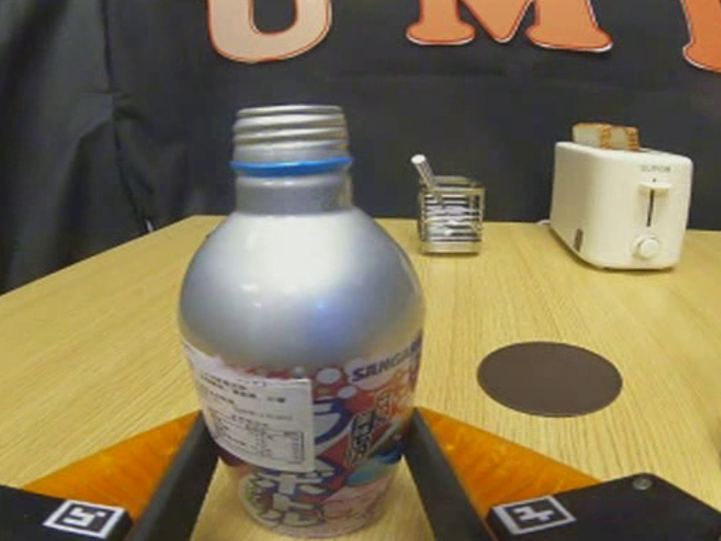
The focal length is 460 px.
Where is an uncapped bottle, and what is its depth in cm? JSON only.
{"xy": [303, 325], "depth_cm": 10.3}
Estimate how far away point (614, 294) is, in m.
0.36
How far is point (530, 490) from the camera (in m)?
0.09
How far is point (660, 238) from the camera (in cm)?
37.4
